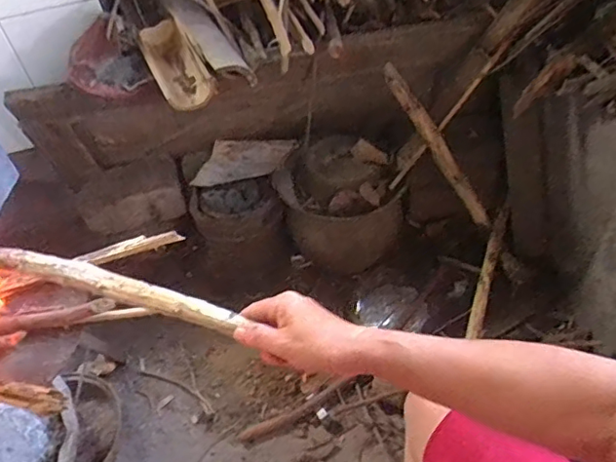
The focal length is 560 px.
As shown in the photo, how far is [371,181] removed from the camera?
3.731ft

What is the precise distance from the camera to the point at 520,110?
106.0 cm

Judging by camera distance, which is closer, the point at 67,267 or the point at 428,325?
the point at 67,267

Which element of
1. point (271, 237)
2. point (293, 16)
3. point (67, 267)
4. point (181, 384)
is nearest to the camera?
point (67, 267)

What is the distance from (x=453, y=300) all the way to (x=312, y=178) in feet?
1.393

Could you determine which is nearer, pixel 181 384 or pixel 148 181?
pixel 181 384

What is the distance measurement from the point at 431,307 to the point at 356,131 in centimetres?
42.4

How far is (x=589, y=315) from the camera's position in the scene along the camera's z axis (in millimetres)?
1148

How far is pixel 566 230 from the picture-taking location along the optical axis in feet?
3.803

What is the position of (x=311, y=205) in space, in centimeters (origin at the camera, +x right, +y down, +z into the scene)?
(0.7, -5.2, 112.1)

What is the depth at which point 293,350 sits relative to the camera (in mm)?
477

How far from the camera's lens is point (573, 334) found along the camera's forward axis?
112.0 centimetres

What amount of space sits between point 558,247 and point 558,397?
0.870 metres

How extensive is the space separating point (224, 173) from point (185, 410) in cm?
50.6

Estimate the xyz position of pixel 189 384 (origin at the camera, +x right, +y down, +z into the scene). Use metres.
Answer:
(-0.242, 0.313, 1.137)

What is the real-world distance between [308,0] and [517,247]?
72.5 cm

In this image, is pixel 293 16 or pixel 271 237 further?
pixel 271 237

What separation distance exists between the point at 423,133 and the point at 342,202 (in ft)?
0.666

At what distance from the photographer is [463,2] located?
1124 mm

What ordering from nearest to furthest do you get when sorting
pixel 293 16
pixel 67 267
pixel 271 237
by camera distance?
pixel 67 267 < pixel 293 16 < pixel 271 237

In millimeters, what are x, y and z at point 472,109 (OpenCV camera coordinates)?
(334, -247, 1138)

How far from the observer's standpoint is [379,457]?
100.6 cm

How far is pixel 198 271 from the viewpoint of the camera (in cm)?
139.0
